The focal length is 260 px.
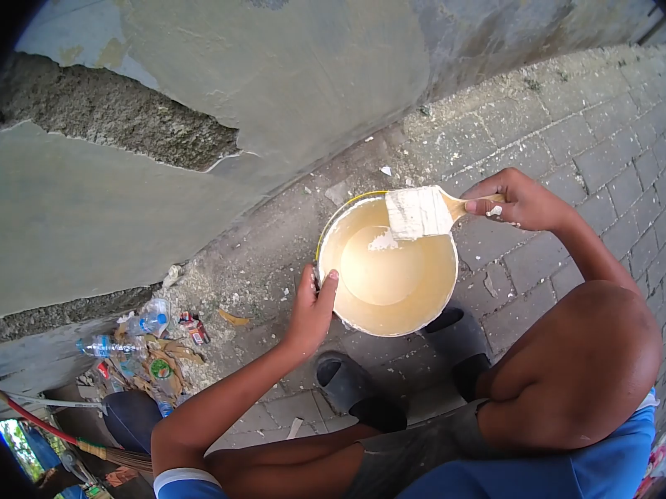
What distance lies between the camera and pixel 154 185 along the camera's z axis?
0.276 metres

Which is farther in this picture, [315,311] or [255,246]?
[255,246]

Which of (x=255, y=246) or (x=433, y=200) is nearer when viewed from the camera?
(x=433, y=200)

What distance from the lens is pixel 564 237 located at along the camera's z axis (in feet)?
0.715

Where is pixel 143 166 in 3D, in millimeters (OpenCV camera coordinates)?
(-233, -100, 238)

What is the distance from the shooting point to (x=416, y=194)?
1.047 ft

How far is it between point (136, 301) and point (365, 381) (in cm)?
68.9

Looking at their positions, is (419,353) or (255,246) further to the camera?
(255,246)

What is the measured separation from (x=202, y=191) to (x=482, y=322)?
1.989 feet

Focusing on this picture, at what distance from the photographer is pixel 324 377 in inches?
21.66

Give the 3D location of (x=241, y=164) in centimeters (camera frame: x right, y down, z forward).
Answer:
(-14.4, -13.2, 36.6)

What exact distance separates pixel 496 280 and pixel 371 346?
1.038 ft

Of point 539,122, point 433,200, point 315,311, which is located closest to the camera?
point 433,200

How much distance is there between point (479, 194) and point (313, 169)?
358mm

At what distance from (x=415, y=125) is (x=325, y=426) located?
78.4 centimetres

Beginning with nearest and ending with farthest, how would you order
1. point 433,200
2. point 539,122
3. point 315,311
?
point 433,200 → point 315,311 → point 539,122

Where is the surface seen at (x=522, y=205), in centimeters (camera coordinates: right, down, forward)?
(22.0, -5.3, 23.7)

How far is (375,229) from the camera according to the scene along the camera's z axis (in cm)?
52.6

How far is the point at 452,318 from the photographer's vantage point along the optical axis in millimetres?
466

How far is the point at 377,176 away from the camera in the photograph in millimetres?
518

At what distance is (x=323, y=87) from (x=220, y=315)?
60.8cm

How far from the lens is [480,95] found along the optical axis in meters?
0.432

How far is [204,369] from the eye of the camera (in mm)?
675
